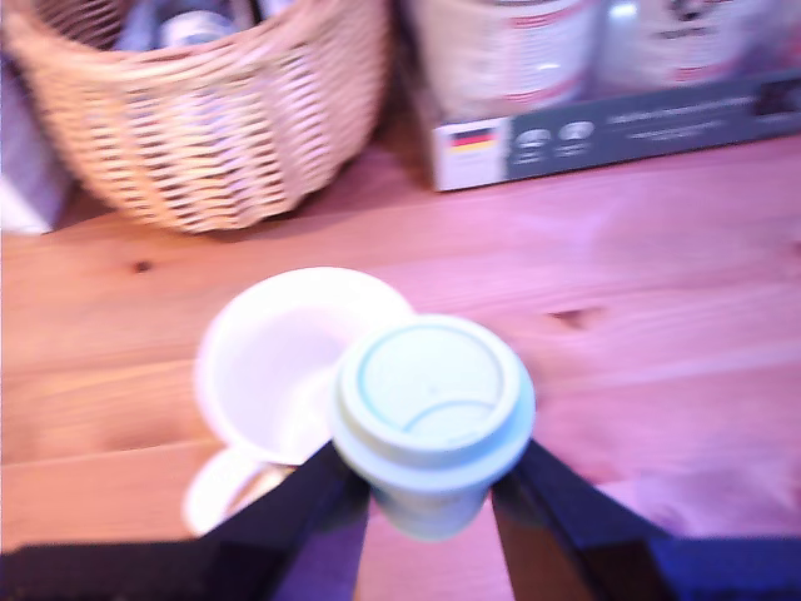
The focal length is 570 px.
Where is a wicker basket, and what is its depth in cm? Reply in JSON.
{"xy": [209, 137], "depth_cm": 28.1}
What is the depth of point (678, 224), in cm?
34.0
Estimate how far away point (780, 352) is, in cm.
29.0
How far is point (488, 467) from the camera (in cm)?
8.8
